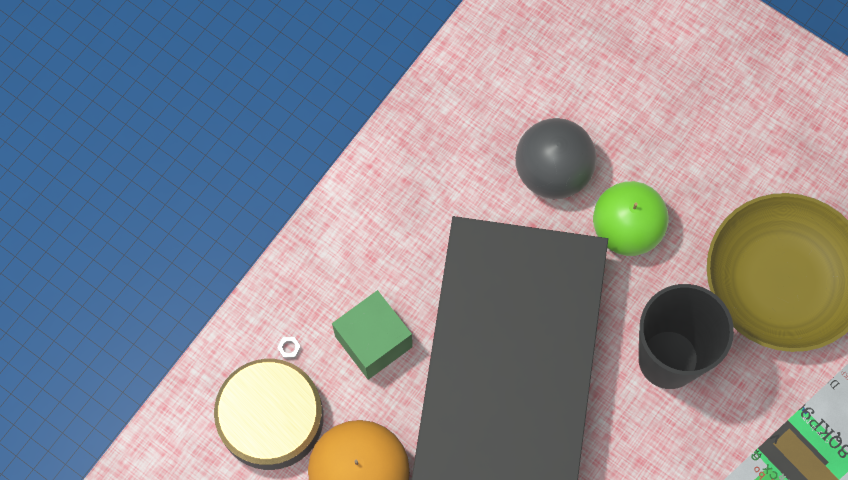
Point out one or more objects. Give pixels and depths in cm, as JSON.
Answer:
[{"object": "cup", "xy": [683, 335], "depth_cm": 136.3}, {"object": "ball", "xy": [555, 158], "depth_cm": 134.6}]

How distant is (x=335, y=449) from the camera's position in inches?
50.18

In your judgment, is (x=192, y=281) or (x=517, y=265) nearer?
(x=517, y=265)

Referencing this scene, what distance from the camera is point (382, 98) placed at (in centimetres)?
223.4

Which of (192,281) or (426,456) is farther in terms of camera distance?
(192,281)

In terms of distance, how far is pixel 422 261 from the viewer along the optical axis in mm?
1389

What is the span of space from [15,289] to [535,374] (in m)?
1.05

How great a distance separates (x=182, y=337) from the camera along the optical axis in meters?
2.14

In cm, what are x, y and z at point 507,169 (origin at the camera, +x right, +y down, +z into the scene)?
(7.0, -5.9, 141.2)

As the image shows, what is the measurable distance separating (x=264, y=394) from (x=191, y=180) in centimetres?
92.1

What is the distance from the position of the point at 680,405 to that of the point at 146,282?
99.1 centimetres

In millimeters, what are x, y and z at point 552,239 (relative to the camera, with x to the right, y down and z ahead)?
(102, 0, 1335)

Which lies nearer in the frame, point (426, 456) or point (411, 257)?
point (426, 456)

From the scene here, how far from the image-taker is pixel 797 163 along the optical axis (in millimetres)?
1412

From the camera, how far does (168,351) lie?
7.006 feet

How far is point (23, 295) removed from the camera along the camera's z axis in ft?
7.08

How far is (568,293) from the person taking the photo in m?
1.32

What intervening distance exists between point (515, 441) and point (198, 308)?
3.077 ft
